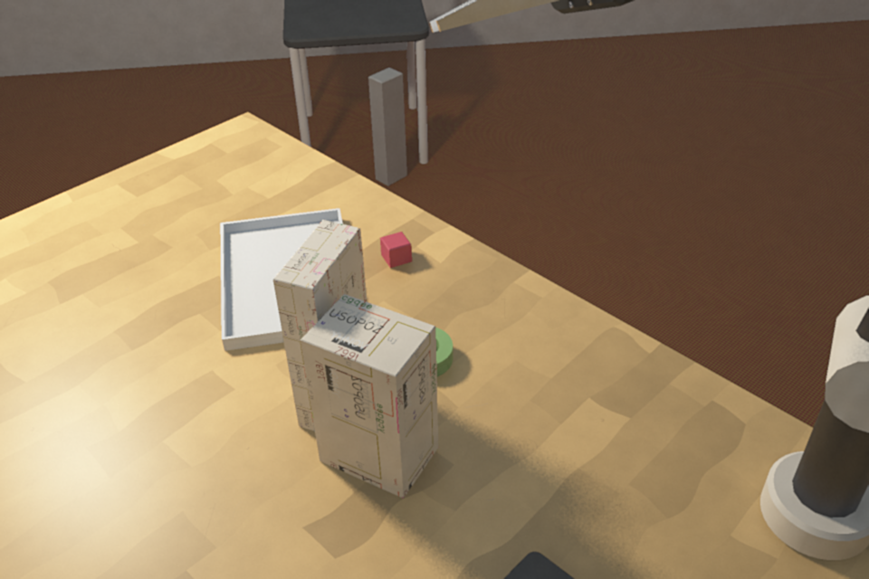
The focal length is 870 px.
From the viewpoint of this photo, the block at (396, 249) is 100 cm away.
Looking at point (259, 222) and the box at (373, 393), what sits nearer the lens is the box at (373, 393).
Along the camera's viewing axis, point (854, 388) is 60 cm out.
